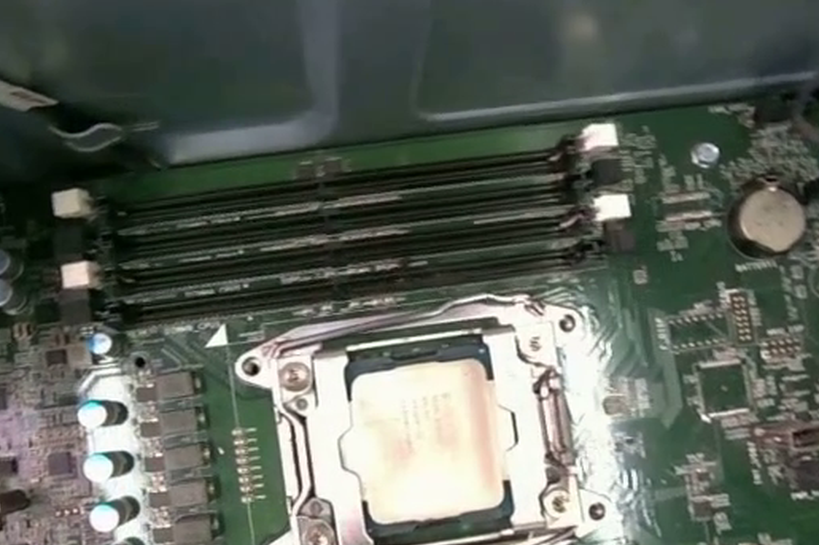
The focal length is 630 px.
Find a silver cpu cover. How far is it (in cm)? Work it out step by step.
Location: (409, 440)
Opposite edges: (281, 461), (567, 417)
Size in the image = √((567 - 281)² + (461 - 417)²) = 289 px
True size ≈ 8.3 cm
Distance from the camera = focal length × true size / size in the image = 630 × 8.3 / 289 = 18.1 cm
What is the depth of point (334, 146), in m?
0.19
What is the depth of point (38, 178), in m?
0.18
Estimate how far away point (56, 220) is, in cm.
18.5
